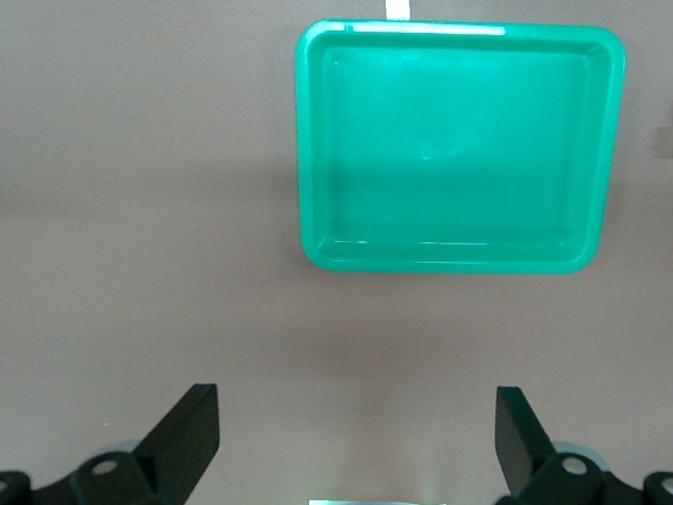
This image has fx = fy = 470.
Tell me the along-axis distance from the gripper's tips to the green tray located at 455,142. about 36.5 cm
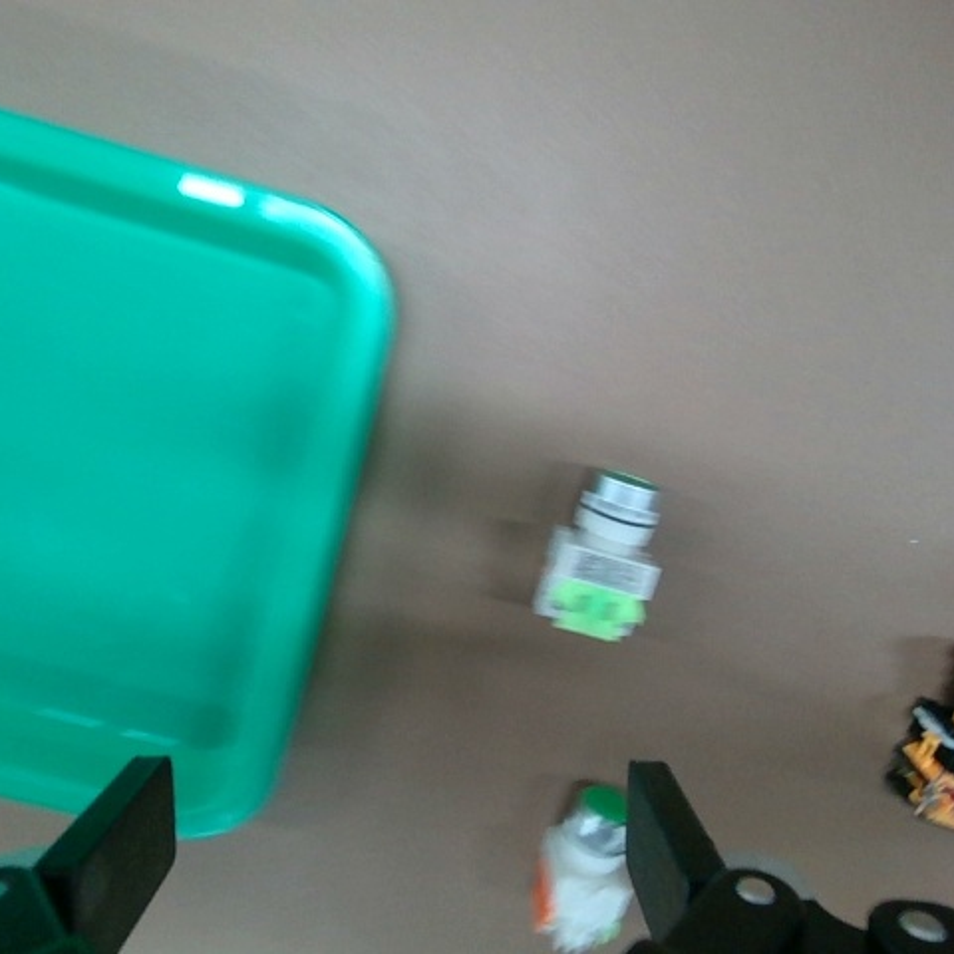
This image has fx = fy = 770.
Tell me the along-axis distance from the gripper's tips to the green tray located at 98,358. about 15.4 cm
